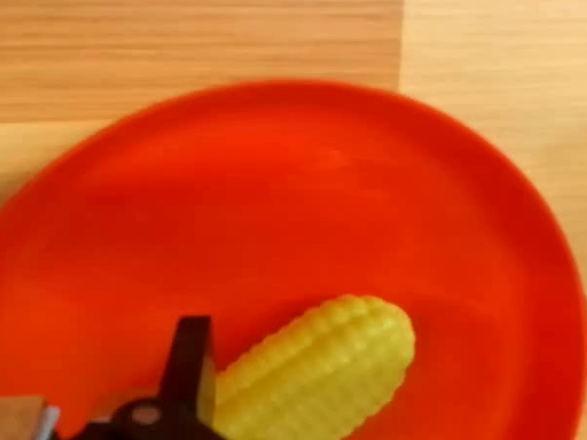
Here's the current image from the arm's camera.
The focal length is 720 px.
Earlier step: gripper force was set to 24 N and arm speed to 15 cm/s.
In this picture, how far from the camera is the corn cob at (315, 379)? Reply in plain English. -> In camera coordinates, the corn cob at (315, 379) has a depth of 196 mm.
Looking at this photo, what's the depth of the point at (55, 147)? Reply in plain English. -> The point at (55, 147) sits 186 mm from the camera.
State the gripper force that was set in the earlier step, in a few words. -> 24 N
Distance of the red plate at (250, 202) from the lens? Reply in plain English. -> The distance from the camera to the red plate at (250, 202) is 196 mm.
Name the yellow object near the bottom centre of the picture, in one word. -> Corn
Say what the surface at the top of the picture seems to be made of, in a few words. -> Light wood
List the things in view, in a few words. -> Plate, corn cob, gripper, tabletop
